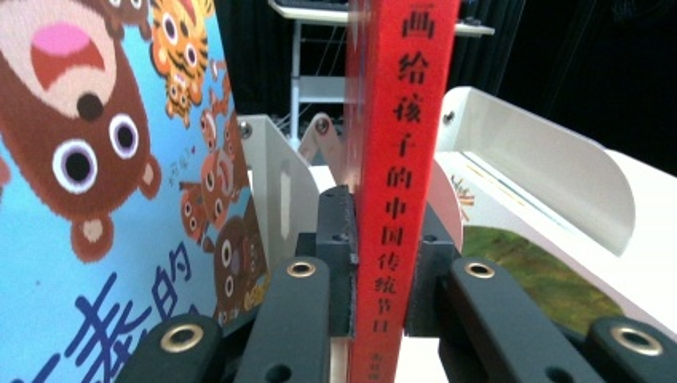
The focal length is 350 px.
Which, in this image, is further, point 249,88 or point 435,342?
point 249,88

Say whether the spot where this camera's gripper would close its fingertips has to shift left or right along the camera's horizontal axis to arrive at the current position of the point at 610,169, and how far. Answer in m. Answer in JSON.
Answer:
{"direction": "right", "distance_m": 0.124}

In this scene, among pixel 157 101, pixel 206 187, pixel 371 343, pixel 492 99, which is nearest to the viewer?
pixel 371 343

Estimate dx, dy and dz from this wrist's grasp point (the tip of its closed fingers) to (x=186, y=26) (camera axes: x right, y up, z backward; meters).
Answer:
(-0.066, 0.067, -0.012)

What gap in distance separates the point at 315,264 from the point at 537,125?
0.610ft

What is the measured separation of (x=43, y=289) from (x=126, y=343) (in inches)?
1.24

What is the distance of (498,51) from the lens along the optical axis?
2.267 meters

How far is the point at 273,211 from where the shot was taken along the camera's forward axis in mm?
215

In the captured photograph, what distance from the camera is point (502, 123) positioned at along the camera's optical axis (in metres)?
0.226

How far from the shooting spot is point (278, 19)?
2.008 m

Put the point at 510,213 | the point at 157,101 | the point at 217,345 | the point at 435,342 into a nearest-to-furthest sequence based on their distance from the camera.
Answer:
the point at 217,345
the point at 157,101
the point at 510,213
the point at 435,342

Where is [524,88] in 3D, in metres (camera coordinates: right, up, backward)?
(0.836, 0.456, -1.531)

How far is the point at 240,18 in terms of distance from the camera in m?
1.952

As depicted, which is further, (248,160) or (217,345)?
(248,160)

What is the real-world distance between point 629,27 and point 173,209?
1755mm

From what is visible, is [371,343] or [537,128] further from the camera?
[537,128]

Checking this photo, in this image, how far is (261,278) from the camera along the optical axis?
0.715 ft

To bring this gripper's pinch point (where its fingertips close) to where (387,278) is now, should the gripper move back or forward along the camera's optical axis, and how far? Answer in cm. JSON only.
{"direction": "back", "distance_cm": 3.8}

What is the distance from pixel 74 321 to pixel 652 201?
0.663 metres

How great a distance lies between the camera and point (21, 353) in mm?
61

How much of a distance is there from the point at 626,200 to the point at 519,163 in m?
0.062

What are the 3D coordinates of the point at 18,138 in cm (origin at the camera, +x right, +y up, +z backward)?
(-5.6, 0.9, -6.1)

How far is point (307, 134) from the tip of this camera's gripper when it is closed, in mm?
123

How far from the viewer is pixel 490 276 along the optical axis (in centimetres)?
7.1

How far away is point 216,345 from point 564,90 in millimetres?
1813

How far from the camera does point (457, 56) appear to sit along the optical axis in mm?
2329

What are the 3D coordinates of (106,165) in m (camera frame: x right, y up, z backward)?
(-0.055, 0.006, -0.082)
